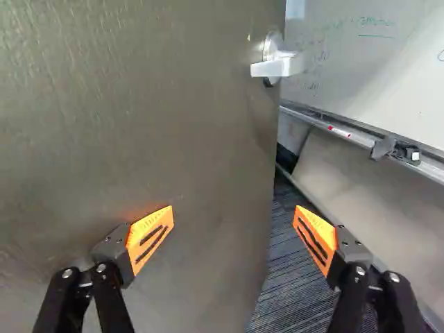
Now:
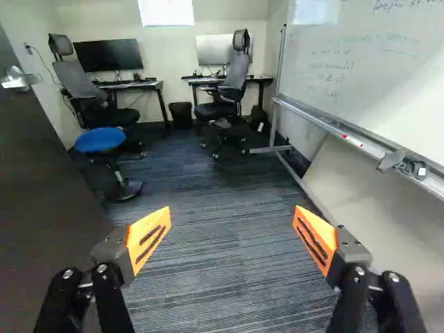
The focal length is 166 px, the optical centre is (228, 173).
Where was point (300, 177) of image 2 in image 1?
[290, 173]
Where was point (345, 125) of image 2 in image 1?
[328, 117]
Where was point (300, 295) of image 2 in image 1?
[306, 298]
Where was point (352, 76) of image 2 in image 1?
[330, 66]
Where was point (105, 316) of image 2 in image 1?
on the gripper
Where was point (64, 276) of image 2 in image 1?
on the gripper
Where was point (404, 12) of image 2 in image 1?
out of view
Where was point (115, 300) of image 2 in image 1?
on the gripper
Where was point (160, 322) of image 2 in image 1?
out of view
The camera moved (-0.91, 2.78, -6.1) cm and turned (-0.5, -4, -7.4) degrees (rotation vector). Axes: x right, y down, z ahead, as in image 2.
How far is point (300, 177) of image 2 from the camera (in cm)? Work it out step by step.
Same point in image 1: (290, 173)
Lens distortion: small
With the camera's turn undone = (290, 173) rotated by (0.5, 4, 7.4) degrees = (303, 181)
Parallax in y = 181 − 177 = 4 px, too small to triangulate
Estimated depth ≈ 161.9 cm
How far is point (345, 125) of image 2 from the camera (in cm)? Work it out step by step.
Same point in image 1: (328, 117)
Lens distortion: small
With the camera's turn undone = (328, 117) rotated by (0.5, 4, 7.4) degrees = (352, 127)
Parallax in x = 352 − 345 = 7 px, too small to triangulate
Estimated depth ≈ 90.0 cm
